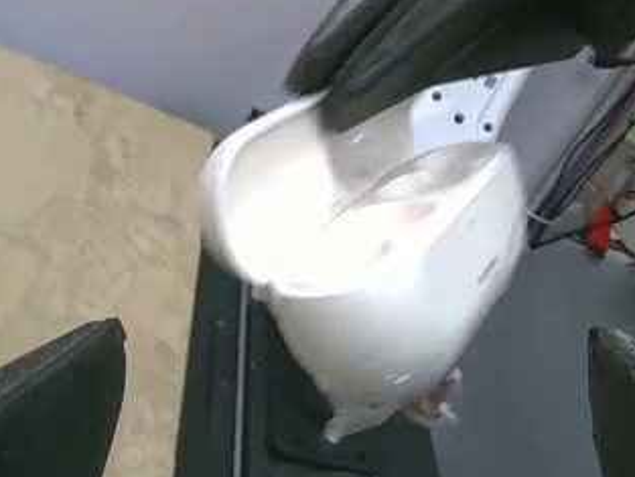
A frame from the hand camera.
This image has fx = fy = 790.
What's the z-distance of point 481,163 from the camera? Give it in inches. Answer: 5.5 inches
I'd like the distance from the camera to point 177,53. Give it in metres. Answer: 0.706 metres
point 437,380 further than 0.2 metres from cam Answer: No
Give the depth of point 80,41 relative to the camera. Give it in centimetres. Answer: 69.3 centimetres
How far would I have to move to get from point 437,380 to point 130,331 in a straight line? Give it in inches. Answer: 14.8 inches
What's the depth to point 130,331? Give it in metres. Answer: 0.477 metres
